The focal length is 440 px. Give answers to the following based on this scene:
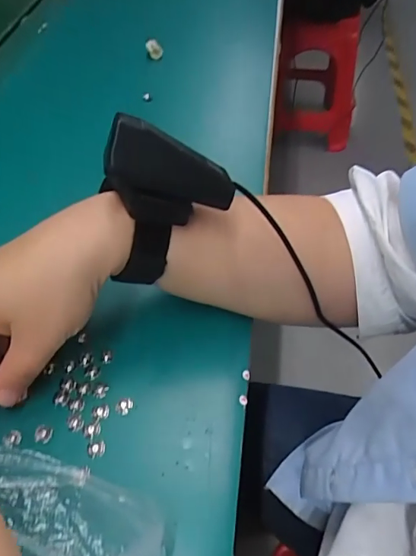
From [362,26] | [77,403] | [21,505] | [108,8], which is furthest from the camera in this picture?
[362,26]

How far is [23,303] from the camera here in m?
0.239

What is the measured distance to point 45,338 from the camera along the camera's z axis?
25.0cm

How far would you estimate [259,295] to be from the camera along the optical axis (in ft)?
0.948

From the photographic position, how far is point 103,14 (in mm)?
901

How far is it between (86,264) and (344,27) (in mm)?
1353

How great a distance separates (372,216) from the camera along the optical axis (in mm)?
297

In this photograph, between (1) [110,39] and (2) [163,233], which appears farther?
(1) [110,39]

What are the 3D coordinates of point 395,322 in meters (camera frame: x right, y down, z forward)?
(0.138, 0.033, 0.325)

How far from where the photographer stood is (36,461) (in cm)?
24.2

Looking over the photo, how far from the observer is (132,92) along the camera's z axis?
1.225 meters

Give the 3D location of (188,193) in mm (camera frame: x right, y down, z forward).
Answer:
(-10, -45, 237)

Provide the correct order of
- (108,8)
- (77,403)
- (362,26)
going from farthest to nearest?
1. (362,26)
2. (108,8)
3. (77,403)

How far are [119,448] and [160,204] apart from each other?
145 millimetres

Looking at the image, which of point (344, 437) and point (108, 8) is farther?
point (108, 8)

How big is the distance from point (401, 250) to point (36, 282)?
228mm

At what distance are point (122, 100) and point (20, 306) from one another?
1070mm

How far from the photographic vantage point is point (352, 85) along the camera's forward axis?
1491mm

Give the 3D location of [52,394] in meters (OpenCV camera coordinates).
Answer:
(-0.100, 0.075, 0.282)

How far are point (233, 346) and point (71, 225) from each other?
0.437 ft

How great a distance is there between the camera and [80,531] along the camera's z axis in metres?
0.230

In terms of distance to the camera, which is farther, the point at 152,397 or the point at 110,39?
the point at 110,39
